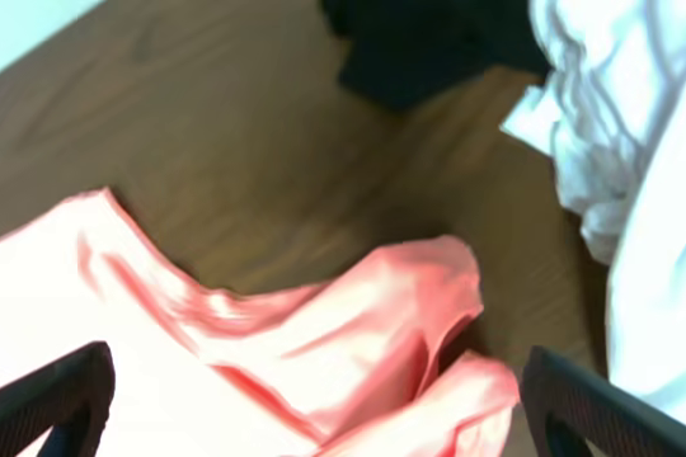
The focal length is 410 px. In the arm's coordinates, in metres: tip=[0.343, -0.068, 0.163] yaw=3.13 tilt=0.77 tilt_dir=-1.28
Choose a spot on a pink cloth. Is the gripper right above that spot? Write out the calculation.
Pink cloth: at (291, 372)
Going straight down, the gripper lands at: (393, 363)
Error right in the image ≈ -0.065 m
Error up in the image ≈ -0.007 m
Image right, in the arm's axes = (cos(yaw), sin(yaw)) = (cos(3.13), sin(3.13)) = (-1.000, 0.012)
Image up, in the arm's axes = (-sin(yaw), cos(yaw)) = (-0.012, -1.000)
Move = error right × image right + error up × image up = -0.065 × (-1.000, 0.012) + (-0.007) × (-0.012, -1.000) = (0.065, 0.006) m
New position = tip + move = (0.343, -0.068) + (0.065, 0.006) = (0.408, -0.062) m
Length of the move = √(0.065² + 0.006²) = 0.065 m
Lined up (within 0.02 m)? 0.065 ≥ 0.02, so no
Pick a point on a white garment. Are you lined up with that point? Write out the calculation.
White garment: at (624, 46)
Going straight down, the gripper lands at: (393, 363)
Error right in the image ≈ 0.128 m
Error up in the image ≈ 0.152 m
Image right, in the arm's axes = (cos(yaw), sin(yaw)) = (cos(3.13), sin(3.13)) = (-1.000, 0.012)
Image up, in the arm's axes = (-sin(yaw), cos(yaw)) = (-0.012, -1.000)
Move = error right × image right + error up × image up = 0.128 × (-1.000, 0.012) + 0.152 × (-0.012, -1.000) = (-0.130, -0.150) m
New position = tip + move = (0.343, -0.068) + (-0.130, -0.150) = (0.213, -0.218) m
Length of the move = √((-0.130)² + (-0.150)²) = 0.198 m
Lined up (within 0.02 m)? 0.198 ≥ 0.02, so no
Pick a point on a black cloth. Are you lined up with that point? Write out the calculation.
Black cloth: at (427, 42)
Going straight down, the gripper lands at: (393, 363)
Error right in the image ≈ 0.035 m
Error up in the image ≈ 0.209 m
Image right, in the arm's axes = (cos(yaw), sin(yaw)) = (cos(3.13), sin(3.13)) = (-1.000, 0.012)
Image up, in the arm's axes = (-sin(yaw), cos(yaw)) = (-0.012, -1.000)
Move = error right × image right + error up × image up = 0.035 × (-1.000, 0.012) + 0.209 × (-0.012, -1.000) = (-0.038, -0.209) m
New position = tip + move = (0.343, -0.068) + (-0.038, -0.209) = (0.305, -0.277) m
Length of the move = √((-0.038)² + (-0.209)²) = 0.212 m
Lined up (within 0.02 m)? 0.212 ≥ 0.02, so no
